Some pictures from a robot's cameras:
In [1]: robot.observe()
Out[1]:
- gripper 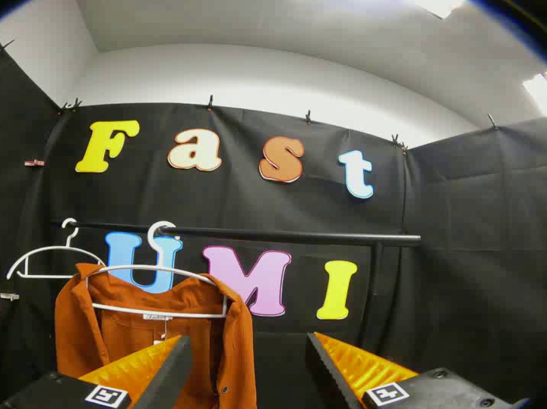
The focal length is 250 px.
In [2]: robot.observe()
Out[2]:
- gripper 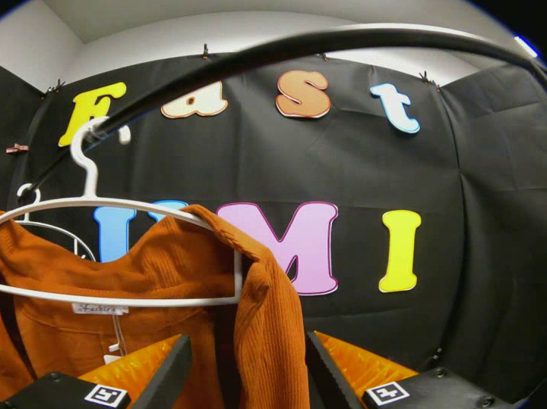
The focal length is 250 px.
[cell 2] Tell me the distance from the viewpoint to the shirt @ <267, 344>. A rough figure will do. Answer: 145 millimetres.
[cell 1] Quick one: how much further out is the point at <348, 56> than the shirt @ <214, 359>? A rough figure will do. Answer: 1584 millimetres, approximately.
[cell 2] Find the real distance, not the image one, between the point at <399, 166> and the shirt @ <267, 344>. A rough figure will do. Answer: Roughly 813 millimetres.
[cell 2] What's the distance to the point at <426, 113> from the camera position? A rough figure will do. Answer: The camera is 848 millimetres from the point at <426, 113>.
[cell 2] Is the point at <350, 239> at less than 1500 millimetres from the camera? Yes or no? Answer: Yes.
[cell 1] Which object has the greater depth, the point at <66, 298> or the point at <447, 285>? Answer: Looks like the point at <447, 285>.
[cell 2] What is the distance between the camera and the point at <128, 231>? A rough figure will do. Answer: Its depth is about 617 millimetres.
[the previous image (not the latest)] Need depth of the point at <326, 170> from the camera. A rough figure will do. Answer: About 1137 millimetres.
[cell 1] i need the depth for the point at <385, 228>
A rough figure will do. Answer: 1111 millimetres from the camera.
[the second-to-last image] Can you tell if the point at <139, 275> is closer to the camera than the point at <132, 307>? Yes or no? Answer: No.
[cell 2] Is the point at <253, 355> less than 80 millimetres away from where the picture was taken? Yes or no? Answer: No.
